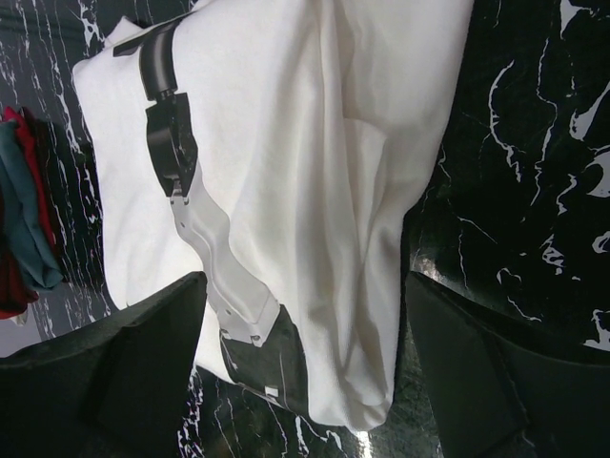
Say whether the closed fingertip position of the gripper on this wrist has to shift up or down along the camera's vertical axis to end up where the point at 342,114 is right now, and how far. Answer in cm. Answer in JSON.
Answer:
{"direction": "up", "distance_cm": 6.7}

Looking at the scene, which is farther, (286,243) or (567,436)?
(286,243)

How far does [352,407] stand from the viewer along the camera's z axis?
17.0 centimetres

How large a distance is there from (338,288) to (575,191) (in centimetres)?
9.2

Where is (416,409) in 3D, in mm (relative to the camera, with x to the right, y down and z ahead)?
(52, 86, 181)

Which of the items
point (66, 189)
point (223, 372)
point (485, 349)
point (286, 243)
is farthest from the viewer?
point (66, 189)

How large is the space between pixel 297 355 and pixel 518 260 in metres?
0.105

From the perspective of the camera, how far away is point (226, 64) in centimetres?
16.1

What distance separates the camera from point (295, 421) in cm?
24.4

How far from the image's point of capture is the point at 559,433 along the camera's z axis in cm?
6.1

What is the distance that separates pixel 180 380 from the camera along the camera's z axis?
119 mm

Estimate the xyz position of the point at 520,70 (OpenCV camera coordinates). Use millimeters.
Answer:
(71, -54, 123)

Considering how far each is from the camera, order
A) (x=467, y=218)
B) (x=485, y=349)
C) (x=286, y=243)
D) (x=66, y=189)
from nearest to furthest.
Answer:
(x=485, y=349) → (x=467, y=218) → (x=286, y=243) → (x=66, y=189)

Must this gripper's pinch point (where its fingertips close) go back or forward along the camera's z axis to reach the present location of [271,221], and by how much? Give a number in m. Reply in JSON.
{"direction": "forward", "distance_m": 0.021}

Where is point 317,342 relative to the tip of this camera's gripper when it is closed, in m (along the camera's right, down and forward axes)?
(0.006, 0.027, 0.011)

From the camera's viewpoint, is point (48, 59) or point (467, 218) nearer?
point (467, 218)

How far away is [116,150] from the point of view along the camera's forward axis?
0.835 feet

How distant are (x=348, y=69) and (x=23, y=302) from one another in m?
0.521

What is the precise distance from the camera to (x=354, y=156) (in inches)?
5.95

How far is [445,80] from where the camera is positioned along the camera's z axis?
0.451 ft

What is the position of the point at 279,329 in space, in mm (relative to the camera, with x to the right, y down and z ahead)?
(-15, 48, 186)

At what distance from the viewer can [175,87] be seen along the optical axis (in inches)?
7.26

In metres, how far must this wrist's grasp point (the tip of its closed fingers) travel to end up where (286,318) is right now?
0.042

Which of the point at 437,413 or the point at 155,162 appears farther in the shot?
the point at 155,162

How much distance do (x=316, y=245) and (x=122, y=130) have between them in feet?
0.554

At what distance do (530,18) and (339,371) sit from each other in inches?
5.81

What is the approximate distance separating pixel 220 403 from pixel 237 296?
0.155 metres
